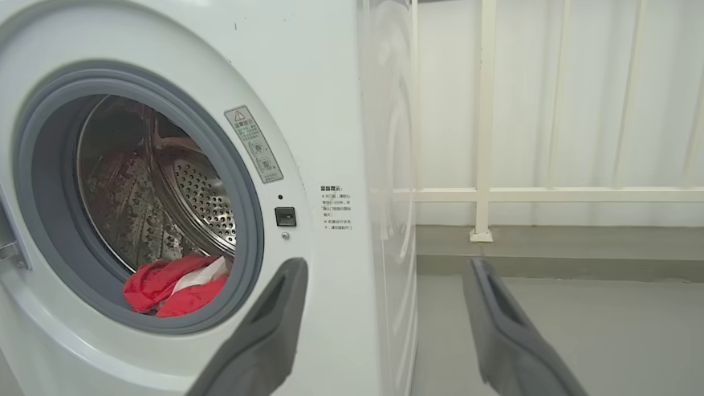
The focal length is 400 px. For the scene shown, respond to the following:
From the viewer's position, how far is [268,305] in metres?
0.091

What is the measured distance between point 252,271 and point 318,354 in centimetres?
12.5

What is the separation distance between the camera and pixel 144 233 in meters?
0.798

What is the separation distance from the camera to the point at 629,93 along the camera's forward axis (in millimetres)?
1122

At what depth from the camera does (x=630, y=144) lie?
1.209 m

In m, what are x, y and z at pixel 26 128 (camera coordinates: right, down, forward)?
(-0.380, -0.081, 0.477)

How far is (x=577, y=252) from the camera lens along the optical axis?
115.9 cm

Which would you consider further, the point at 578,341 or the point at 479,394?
the point at 578,341

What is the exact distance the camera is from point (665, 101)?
1158 millimetres

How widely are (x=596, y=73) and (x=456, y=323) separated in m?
0.878

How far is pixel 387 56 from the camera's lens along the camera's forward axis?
469mm

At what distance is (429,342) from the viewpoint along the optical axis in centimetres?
91.1

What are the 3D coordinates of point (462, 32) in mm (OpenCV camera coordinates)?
(347, -518, 1273)

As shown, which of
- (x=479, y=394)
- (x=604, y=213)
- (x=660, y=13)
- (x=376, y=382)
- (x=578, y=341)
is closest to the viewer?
(x=376, y=382)

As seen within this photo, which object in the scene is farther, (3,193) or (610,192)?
(610,192)

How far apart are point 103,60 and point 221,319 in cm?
31.6

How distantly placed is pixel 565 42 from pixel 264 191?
1130 millimetres

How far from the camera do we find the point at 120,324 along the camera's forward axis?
0.537m

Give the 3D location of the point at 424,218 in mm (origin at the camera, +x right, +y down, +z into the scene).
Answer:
(264, 74, 1445)

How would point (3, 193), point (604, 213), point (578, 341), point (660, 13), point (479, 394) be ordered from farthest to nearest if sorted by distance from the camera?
1. point (604, 213)
2. point (660, 13)
3. point (578, 341)
4. point (479, 394)
5. point (3, 193)

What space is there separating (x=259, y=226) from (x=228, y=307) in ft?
0.394

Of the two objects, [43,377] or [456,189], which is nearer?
[43,377]

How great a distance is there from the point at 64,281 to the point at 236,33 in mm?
421
